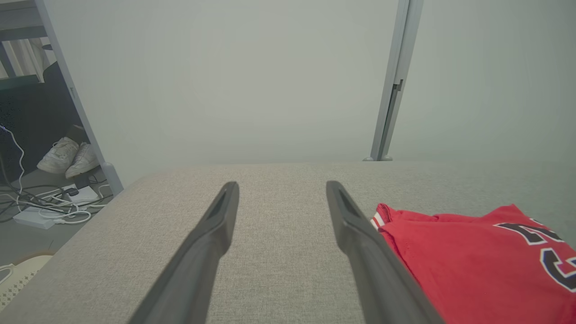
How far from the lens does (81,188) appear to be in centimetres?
102.4

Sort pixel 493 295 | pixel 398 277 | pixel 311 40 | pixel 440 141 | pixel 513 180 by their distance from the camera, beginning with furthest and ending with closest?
pixel 440 141 → pixel 311 40 → pixel 513 180 → pixel 493 295 → pixel 398 277

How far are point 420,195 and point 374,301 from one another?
1.180ft

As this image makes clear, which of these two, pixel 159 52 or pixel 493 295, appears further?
pixel 159 52

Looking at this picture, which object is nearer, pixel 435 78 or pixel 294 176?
pixel 294 176

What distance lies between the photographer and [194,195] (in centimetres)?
38.7

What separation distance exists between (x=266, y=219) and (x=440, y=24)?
74.8 cm

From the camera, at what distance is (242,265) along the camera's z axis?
0.254 m

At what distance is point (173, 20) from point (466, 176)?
816mm

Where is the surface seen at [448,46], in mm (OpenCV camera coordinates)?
(482, -378, 641)

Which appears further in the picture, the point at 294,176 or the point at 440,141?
the point at 440,141

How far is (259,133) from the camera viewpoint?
2.473ft

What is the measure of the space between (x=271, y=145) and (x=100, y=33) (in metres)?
0.594

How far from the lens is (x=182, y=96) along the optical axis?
2.258 ft

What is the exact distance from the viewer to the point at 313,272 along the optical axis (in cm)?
24.6

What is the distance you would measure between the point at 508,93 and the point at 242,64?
0.881m

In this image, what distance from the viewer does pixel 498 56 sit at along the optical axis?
2.131 ft

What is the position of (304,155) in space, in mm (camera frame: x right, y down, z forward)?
(57, -60, 797)

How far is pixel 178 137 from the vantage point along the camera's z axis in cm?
75.2

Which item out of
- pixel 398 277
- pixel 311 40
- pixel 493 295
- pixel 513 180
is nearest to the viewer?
pixel 398 277

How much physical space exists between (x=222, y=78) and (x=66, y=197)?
0.990m

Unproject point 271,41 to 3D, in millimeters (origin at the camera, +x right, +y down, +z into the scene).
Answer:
(-52, -375, 623)

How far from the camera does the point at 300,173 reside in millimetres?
444
